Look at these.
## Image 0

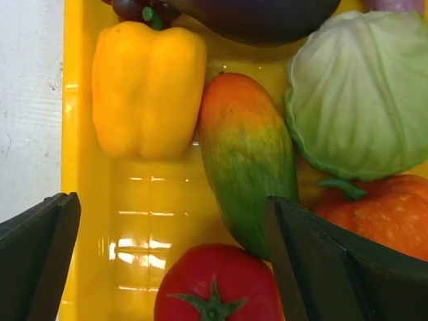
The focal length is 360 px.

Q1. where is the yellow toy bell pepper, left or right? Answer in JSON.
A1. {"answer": "left"}

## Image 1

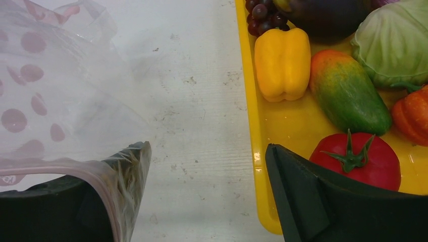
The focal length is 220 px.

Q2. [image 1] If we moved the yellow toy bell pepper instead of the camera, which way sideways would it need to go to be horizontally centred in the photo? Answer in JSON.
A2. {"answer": "left"}

